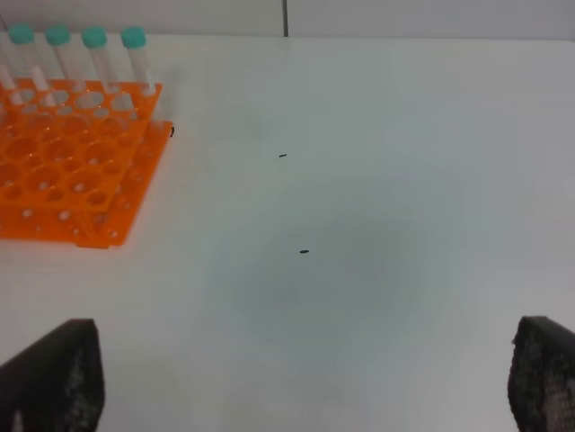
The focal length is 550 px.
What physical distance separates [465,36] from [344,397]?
49.0 cm

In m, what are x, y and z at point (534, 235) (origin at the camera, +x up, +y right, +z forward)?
(-0.016, 0.210, 0.474)

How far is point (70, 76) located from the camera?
0.531 metres

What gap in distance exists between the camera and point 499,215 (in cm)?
49.0

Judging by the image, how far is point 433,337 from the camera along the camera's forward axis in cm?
41.4

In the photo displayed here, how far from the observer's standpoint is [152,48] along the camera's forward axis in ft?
2.291

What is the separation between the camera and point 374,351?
0.409 metres

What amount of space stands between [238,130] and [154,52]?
0.193 meters

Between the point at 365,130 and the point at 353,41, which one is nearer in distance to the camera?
the point at 365,130

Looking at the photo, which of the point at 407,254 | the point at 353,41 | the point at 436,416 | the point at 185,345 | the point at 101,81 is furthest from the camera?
the point at 353,41

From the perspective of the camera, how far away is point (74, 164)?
1.605 ft

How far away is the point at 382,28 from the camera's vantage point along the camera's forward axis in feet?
2.247

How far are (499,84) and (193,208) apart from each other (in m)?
0.368

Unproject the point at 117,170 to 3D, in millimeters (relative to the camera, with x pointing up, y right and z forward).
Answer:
(41, -152, 486)

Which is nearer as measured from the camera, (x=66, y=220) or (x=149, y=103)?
(x=66, y=220)

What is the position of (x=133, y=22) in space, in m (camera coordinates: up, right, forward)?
(0.254, -0.203, 0.719)

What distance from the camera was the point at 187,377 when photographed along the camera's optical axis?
0.402m

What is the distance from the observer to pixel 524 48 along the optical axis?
660 millimetres

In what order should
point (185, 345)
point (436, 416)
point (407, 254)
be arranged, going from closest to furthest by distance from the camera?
point (436, 416), point (185, 345), point (407, 254)

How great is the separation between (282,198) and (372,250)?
0.101m

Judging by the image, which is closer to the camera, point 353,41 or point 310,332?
point 310,332

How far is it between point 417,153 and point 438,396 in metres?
0.251

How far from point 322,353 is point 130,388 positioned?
141 mm
